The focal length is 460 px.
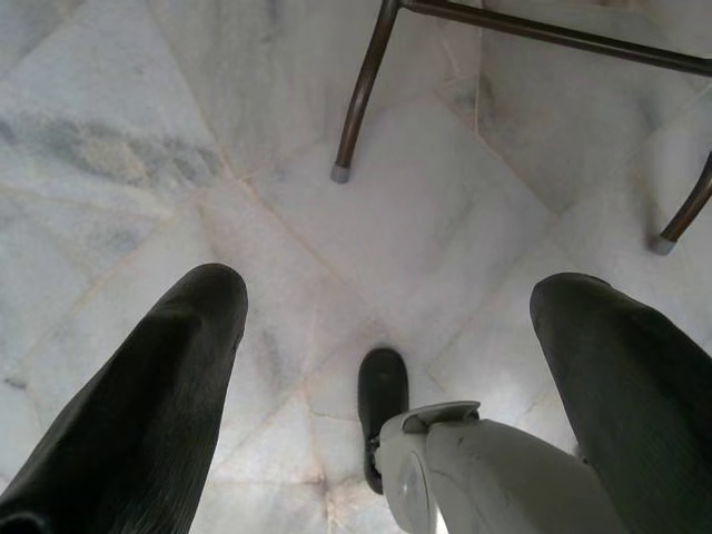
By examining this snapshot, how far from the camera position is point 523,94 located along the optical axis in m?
0.652

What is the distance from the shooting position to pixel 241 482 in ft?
2.051

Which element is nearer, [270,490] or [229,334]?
[229,334]

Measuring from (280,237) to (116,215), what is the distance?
0.780ft

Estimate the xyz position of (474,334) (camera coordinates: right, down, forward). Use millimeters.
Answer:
(162, 95, 636)

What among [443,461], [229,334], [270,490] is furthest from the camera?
[270,490]

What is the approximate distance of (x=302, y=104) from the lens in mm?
648

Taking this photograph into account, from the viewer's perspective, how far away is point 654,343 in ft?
0.234

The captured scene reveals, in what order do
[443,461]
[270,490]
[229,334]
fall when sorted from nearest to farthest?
[229,334] → [443,461] → [270,490]

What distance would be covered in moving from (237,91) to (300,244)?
0.240 metres

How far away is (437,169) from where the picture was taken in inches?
25.40

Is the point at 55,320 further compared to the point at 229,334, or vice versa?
the point at 55,320

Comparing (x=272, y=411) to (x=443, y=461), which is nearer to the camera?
(x=443, y=461)

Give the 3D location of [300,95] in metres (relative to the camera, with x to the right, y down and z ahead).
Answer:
(-0.084, -0.247, 0.648)

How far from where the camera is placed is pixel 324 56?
0.651 m

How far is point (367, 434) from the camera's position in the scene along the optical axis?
23.19 inches

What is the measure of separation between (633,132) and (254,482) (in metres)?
0.736

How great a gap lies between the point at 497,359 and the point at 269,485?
1.191ft

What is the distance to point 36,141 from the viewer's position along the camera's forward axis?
0.647m

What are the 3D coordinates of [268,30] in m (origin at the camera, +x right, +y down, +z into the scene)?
(-0.132, -0.344, 0.655)

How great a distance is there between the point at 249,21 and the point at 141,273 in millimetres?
396

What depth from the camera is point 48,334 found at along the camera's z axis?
635mm

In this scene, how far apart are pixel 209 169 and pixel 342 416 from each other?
1.298ft
